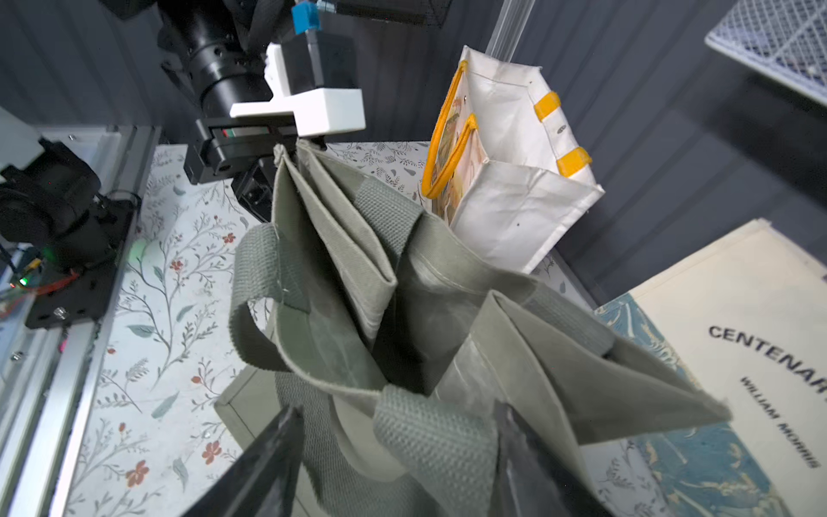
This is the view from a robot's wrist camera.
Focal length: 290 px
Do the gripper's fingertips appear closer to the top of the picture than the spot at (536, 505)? Yes.
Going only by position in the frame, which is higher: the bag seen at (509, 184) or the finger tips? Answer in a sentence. The bag seen at (509, 184) is higher in the frame.
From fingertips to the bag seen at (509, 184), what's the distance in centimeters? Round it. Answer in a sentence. The bag seen at (509, 184) is 30 centimeters away.
